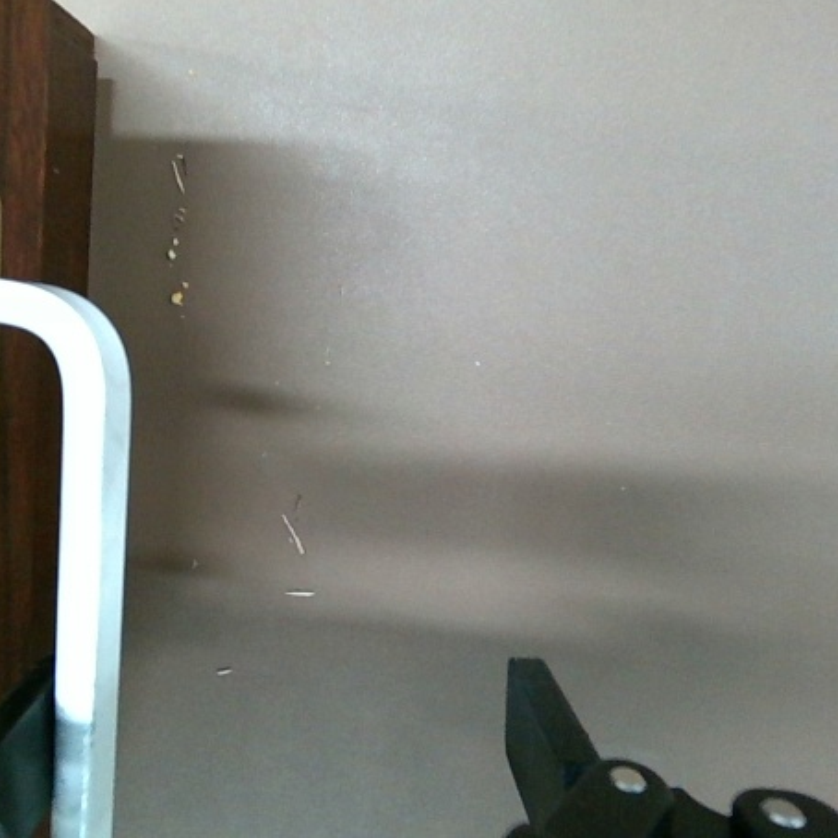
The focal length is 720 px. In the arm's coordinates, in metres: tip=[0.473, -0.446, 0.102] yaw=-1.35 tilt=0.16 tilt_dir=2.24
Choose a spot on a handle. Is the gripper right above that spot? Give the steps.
Handle: at (89, 541)
Spot straight below the gripper: (358, 520)
Error right in the picture ≈ -0.029 m
Error up in the picture ≈ 0.043 m (as if seen from straight overhead; perspective puts the point's pixel below the landing spot)
Picture right, in the arm's axes = (cos(yaw), sin(yaw)) = (cos(-1.35), sin(-1.35)) = (0.219, -0.976)
Picture up, in the arm's axes = (-sin(yaw), cos(yaw)) = (0.976, 0.219)
Move = error right * picture right + error up * picture up = -0.029 * (0.219, -0.976) + 0.043 * (0.976, 0.219) = (0.036, 0.038) m
New position = tip + move = (0.473, -0.446) + (0.036, 0.038) = (0.509, -0.408) m
Length of the move = sqrt(0.036^2 + 0.038^2) = 0.052 m
Lined up (within 0.02 m)? 0.052 >= 0.02, so no
